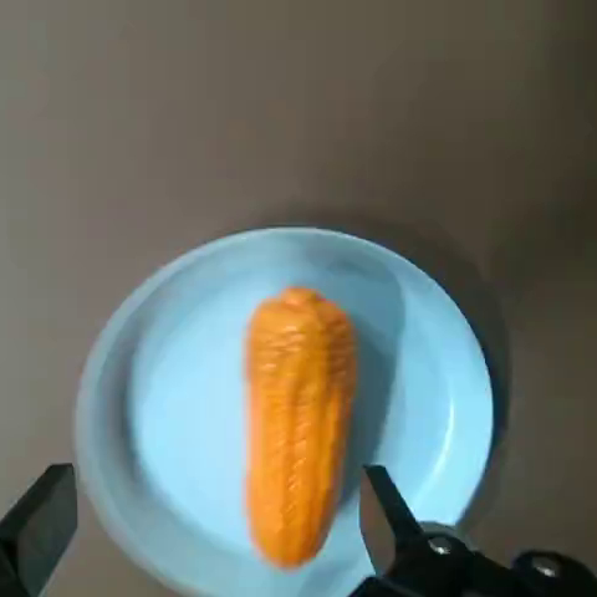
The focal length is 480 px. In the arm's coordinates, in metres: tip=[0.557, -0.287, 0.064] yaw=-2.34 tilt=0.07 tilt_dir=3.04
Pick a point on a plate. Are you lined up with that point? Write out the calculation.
Plate: at (433, 386)
Where the gripper would land: (222, 397)
Error right in the image ≈ 0.096 m
Error up in the image ≈ 0.003 m
Image right, in the arm's axes = (cos(yaw), sin(yaw)) = (cos(-2.34), sin(-2.34)) = (-0.696, -0.718)
Image up, in the arm's axes = (-sin(yaw), cos(yaw)) = (0.718, -0.696)
Move = error right × image right + error up × image up = 0.096 × (-0.696, -0.718) + 0.003 × (0.718, -0.696) = (-0.065, -0.071) m
New position = tip + move = (0.557, -0.287) + (-0.065, -0.071) = (0.492, -0.358) m
Length of the move = √((-0.065)² + (-0.071)²) = 0.096 m
Lined up (within 0.02 m)? 0.096 ≥ 0.02, so no
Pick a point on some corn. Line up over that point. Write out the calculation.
Corn: at (299, 423)
Where the gripper would land: (222, 397)
Error right in the image ≈ 0.028 m
Error up in the image ≈ 0.005 m, after correcting for the viewing angle (in raw pixels, the point is below the landing spot)
Image right, in the arm's axes = (cos(yaw), sin(yaw)) = (cos(-2.34), sin(-2.34)) = (-0.696, -0.718)
Image up, in the arm's axes = (-sin(yaw), cos(yaw)) = (0.718, -0.696)
Move = error right × image right + error up × image up = 0.028 × (-0.696, -0.718) + 0.005 × (0.718, -0.696) = (-0.016, -0.024) m
New position = tip + move = (0.557, -0.287) + (-0.016, -0.024) = (0.541, -0.311) m
Length of the move = √((-0.016)² + (-0.024)²) = 0.029 m
Lined up before moving (within 0.02 m)? 0.029 ≥ 0.02, so no
